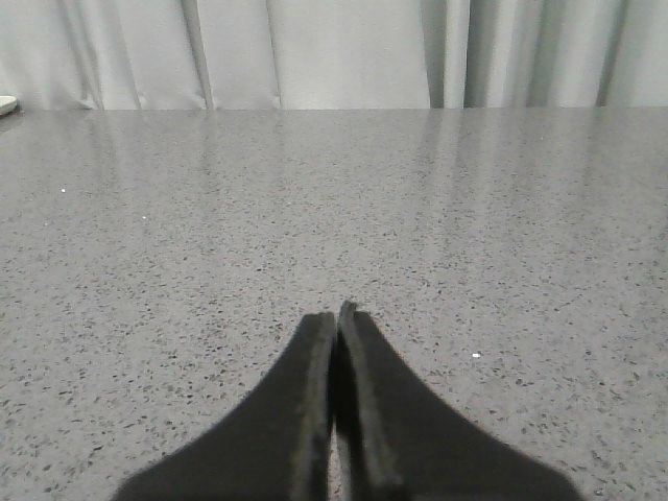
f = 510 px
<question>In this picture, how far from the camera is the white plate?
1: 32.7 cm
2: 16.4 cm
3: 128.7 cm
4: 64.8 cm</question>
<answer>4</answer>
